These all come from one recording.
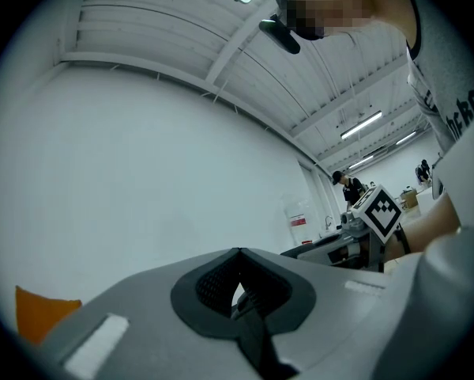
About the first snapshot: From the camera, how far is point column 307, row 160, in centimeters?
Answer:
about 303.9 cm
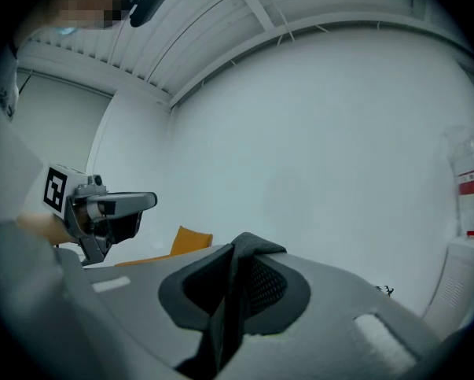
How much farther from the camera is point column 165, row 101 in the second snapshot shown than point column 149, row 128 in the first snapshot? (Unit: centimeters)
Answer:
82.1 cm
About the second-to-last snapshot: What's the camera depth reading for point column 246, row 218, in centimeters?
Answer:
about 89.4 cm
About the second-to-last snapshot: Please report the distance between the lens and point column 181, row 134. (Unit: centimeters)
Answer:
about 83.0 cm
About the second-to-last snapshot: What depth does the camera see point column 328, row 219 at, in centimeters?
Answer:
about 198.7 cm
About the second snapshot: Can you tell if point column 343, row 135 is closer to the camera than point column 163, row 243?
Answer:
yes
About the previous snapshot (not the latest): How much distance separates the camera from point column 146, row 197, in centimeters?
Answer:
about 53.3 cm
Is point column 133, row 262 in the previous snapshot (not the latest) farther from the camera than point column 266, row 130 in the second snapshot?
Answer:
no
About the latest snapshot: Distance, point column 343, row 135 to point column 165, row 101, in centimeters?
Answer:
about 230.9 cm
